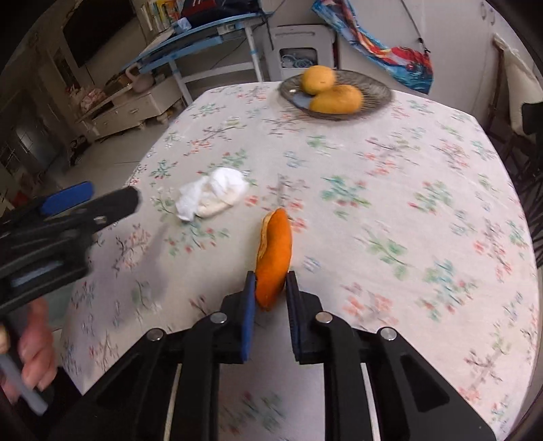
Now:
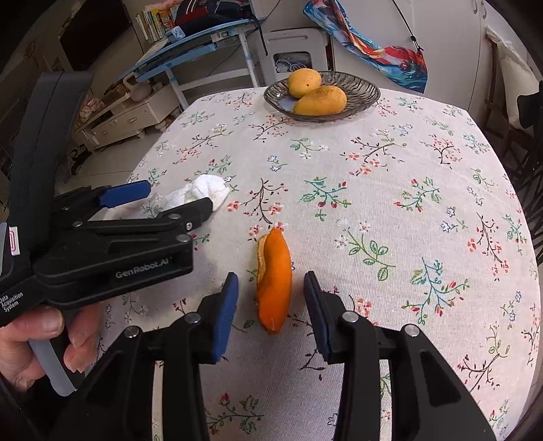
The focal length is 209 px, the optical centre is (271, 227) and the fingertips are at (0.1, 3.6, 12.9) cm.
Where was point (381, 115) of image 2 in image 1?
[395, 117]
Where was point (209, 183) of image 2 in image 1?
[228, 176]
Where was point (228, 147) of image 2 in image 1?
[243, 141]
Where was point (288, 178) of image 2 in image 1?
[307, 175]
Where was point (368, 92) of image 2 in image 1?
[382, 93]
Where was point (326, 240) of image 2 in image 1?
[348, 238]
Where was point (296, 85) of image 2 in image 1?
[310, 82]
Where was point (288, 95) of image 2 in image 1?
[302, 91]
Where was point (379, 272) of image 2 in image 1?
[397, 271]
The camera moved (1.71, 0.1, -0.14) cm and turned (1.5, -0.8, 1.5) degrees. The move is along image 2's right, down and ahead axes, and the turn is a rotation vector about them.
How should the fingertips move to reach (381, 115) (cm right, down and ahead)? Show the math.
In image 1: (395, 117)
Lens distortion: too large to triangulate
Estimated depth ≈ 19.8 cm
Right of the camera ≈ 13.2 cm
Down from the camera ≈ -13.5 cm
From the fingertips = (right, down, depth) − fingertips = (13.2, -13.5, 19.8) − (0.1, 3.6, 12.9) = (13.1, -17.1, 6.9) cm
Is that point where the fingertips would close? no
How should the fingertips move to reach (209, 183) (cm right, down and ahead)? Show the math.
In image 1: (228, 176)
Lens distortion: small
Without the rotation = (228, 176) rotated by (-1.5, 0.8, -1.5) degrees = (230, 183)
Disparity in x = 230 − 209 = 21 px
Pixels from centre = 230 − 271 = -41 px
Depth = (focal length × move right − pixels from centre × move ahead) / disparity = (209 × 1.71 − (-41) × (-0.14)) / 21 = (357.39 − 5.74) / 21 = 351.65 / 21 = 16.7 cm
Right of the camera ≈ -5.2 cm
Down from the camera ≈ -3.7 cm
From the fingertips = (right, down, depth) − fingertips = (-5.2, -3.7, 16.7) − (0.1, 3.6, 12.9) = (-5.3, -7.3, 3.8) cm
Is that point where the fingertips would close? no
